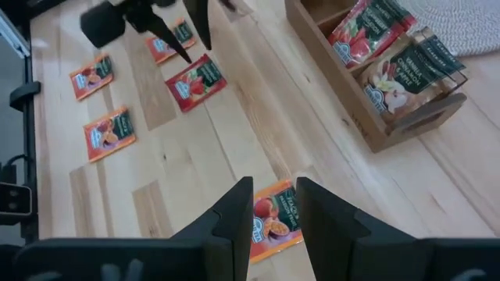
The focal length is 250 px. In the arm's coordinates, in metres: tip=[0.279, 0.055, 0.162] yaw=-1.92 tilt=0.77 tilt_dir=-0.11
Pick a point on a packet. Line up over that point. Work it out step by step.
Packet: pixel (276, 233)
Where the gripper would land: (298, 220)
Error right in the image ≈ -0.022 m
Error up in the image ≈ -0.012 m
Image right, in the arm's axes = (cos(yaw), sin(yaw)) = (cos(-1.92), sin(-1.92)) = (-0.342, -0.940)
Image up, in the arm's axes = (-sin(yaw), cos(yaw)) = (0.940, -0.342)
Move = error right * image right + error up * image up = -0.022 * (-0.342, -0.940) + (-0.012) * (0.940, -0.342) = (-0.004, 0.025) m
New position = tip + move = (0.279, 0.055) + (-0.004, 0.025) = (0.275, 0.080) m
Distance to move = sqrt((-0.004)^2 + 0.025^2) = 0.025 m
Already lined up (within 0.02 m)? 0.025 >= 0.02, so no
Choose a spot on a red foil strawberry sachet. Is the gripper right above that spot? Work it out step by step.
Red foil strawberry sachet: pixel (377, 20)
Where the gripper would land: (298, 220)
Error right in the image ≈ 0.101 m
Error up in the image ≈ 0.196 m
Image right, in the arm's axes = (cos(yaw), sin(yaw)) = (cos(-1.92), sin(-1.92)) = (-0.342, -0.940)
Image up, in the arm's axes = (-sin(yaw), cos(yaw)) = (0.940, -0.342)
Move = error right * image right + error up * image up = 0.101 * (-0.342, -0.940) + 0.196 * (0.940, -0.342) = (0.150, -0.162) m
New position = tip + move = (0.279, 0.055) + (0.150, -0.162) = (0.429, -0.107) m
Distance to move = sqrt(0.150^2 + (-0.162)^2) = 0.221 m
Lined up (within 0.02 m)? 0.221 >= 0.02, so no
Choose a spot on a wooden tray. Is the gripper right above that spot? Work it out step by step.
Wooden tray: pixel (313, 31)
Where the gripper would land: (298, 220)
Error right in the image ≈ 0.036 m
Error up in the image ≈ 0.212 m
Image right, in the arm's axes = (cos(yaw), sin(yaw)) = (cos(-1.92), sin(-1.92)) = (-0.342, -0.940)
Image up, in the arm's axes = (-sin(yaw), cos(yaw)) = (0.940, -0.342)
Move = error right * image right + error up * image up = 0.036 * (-0.342, -0.940) + 0.212 * (0.940, -0.342) = (0.187, -0.106) m
New position = tip + move = (0.279, 0.055) + (0.187, -0.106) = (0.466, -0.051) m
Distance to move = sqrt(0.187^2 + (-0.106)^2) = 0.215 m
Lined up (within 0.02 m)? 0.215 >= 0.02, so no
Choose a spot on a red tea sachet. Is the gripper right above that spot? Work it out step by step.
Red tea sachet: pixel (198, 82)
Where the gripper would land: (298, 220)
Error right in the image ≈ -0.126 m
Error up in the image ≈ 0.192 m
Image right, in the arm's axes = (cos(yaw), sin(yaw)) = (cos(-1.92), sin(-1.92)) = (-0.342, -0.940)
Image up, in the arm's axes = (-sin(yaw), cos(yaw)) = (0.940, -0.342)
Move = error right * image right + error up * image up = -0.126 * (-0.342, -0.940) + 0.192 * (0.940, -0.342) = (0.224, 0.053) m
New position = tip + move = (0.279, 0.055) + (0.224, 0.053) = (0.503, 0.108) m
Distance to move = sqrt(0.224^2 + 0.053^2) = 0.230 m
Lined up (within 0.02 m)? 0.230 >= 0.02, so no
